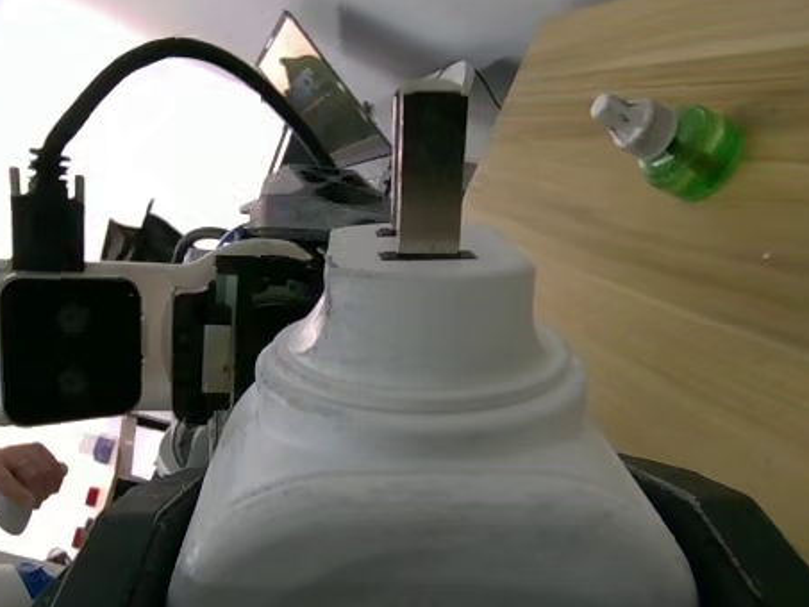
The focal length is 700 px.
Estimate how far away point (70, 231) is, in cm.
19.1
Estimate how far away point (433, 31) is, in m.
0.885
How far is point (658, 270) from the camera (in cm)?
39.1
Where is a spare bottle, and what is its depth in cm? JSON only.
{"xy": [668, 143], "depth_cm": 37.0}
